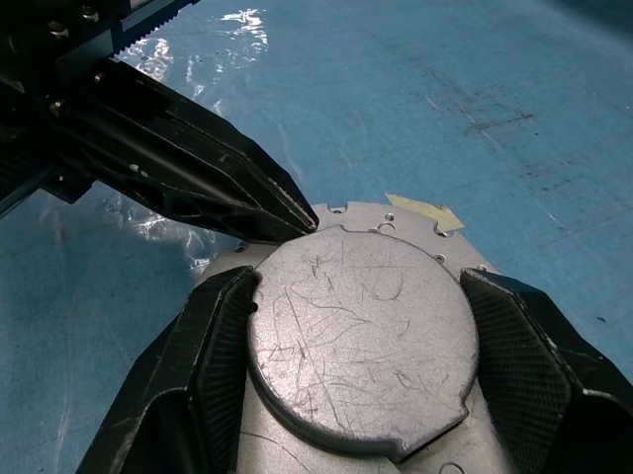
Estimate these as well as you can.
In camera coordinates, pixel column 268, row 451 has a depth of 7 centimeters.
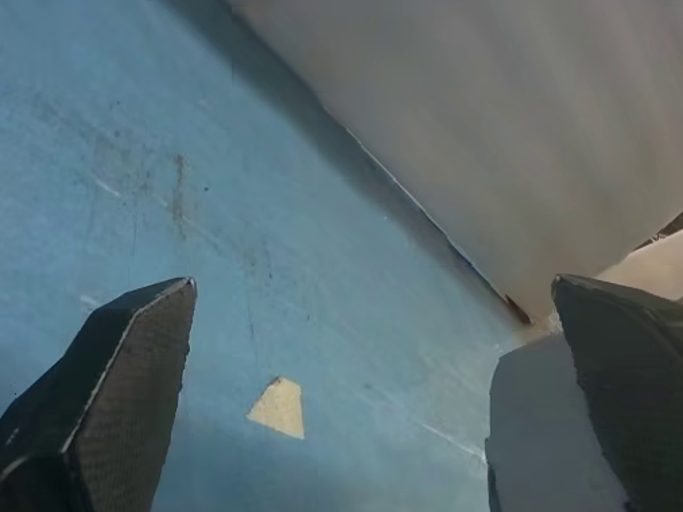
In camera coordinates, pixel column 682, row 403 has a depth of 7 centimeters.
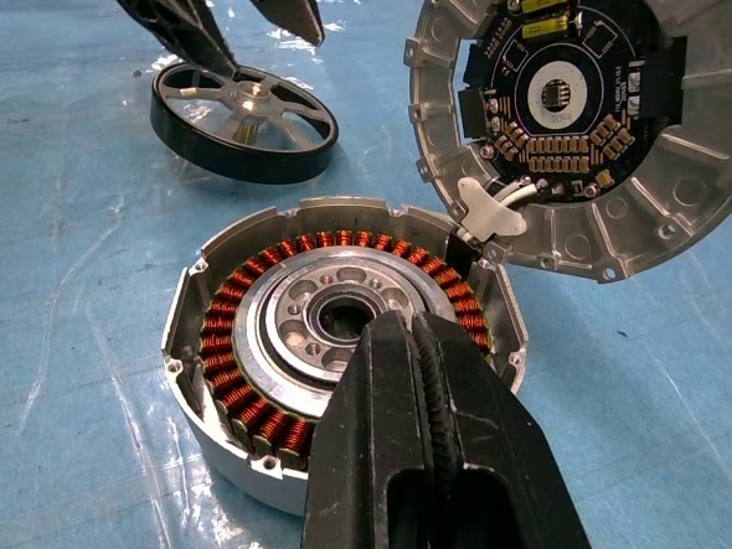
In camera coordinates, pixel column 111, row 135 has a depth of 24 centimeters.
